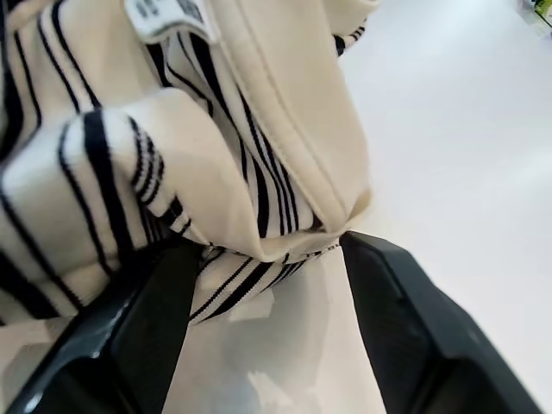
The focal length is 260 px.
The point at (310, 372) is farther from the camera than the point at (100, 276) by 41 mm.
The point at (312, 297) sits deeper in the scene than the point at (273, 132), by 52 mm.
In this image, the depth of the point at (222, 402) is roughly 101 mm.
The point at (78, 90) and the point at (316, 373) differ in depth, and the closer of them is the point at (78, 90).
The distance separating the point at (273, 132) and the point at (312, 297) is roughly 83 mm.
As the crow flies, the point at (222, 402) to the point at (316, 373) is 40 mm.
